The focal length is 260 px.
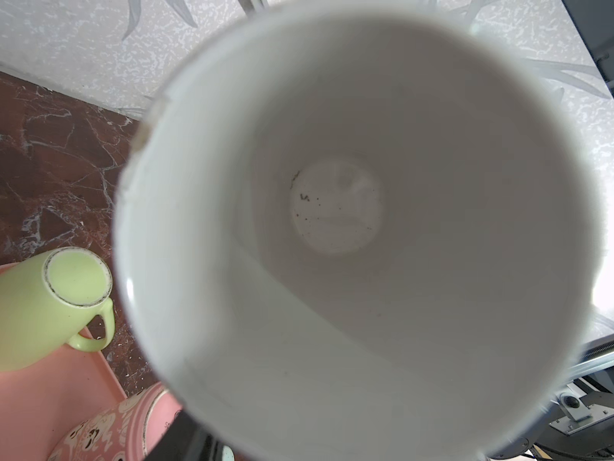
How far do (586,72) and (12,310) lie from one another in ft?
3.340

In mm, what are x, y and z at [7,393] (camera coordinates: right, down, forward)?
(-274, 139, 219)

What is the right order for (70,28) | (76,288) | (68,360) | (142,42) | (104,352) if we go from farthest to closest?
1. (142,42)
2. (70,28)
3. (104,352)
4. (68,360)
5. (76,288)

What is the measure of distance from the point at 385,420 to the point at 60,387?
0.355 metres

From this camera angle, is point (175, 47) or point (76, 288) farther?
point (175, 47)

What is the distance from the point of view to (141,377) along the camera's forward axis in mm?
339

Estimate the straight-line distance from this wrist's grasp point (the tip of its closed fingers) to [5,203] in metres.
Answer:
0.409

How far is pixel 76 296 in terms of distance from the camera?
215 millimetres

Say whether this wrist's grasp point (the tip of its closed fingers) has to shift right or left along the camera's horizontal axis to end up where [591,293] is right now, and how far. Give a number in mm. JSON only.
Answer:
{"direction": "right", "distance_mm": 57}

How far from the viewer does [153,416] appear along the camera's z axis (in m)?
0.213

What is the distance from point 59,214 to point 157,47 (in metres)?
0.382

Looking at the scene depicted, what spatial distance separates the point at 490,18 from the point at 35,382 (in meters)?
0.981

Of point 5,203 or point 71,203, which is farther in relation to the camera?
point 71,203

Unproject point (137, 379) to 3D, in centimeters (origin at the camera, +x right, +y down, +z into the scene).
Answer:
(-22.7, 18.6, 33.2)

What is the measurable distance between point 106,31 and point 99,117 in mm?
146

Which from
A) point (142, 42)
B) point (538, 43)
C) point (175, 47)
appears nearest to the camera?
point (142, 42)

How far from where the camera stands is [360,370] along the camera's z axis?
7.7 cm

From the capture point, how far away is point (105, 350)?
313 millimetres

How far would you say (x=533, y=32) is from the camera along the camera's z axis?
0.607 meters

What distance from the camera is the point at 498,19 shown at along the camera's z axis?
612 millimetres

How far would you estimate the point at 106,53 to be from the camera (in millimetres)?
464

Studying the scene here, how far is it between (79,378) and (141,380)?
0.078m

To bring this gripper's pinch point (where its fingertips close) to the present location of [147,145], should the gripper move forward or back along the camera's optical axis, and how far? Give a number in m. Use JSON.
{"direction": "back", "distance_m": 0.048}

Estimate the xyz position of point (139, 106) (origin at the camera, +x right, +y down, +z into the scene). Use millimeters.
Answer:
(-423, -292, 625)

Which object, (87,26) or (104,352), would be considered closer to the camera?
(104,352)

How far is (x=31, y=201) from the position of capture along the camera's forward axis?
1.023ft

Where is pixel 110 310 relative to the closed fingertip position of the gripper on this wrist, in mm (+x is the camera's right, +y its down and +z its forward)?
(-193, 25, 156)
